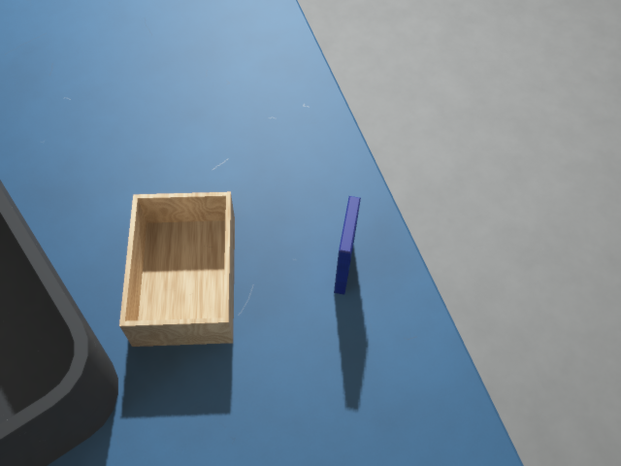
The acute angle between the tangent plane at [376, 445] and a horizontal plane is 0°.
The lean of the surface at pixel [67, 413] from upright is 0°.
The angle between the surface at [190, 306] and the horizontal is 0°.
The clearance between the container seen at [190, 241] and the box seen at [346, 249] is 6 cm.
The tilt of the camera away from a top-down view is 30°.
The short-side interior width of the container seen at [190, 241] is 5 cm.
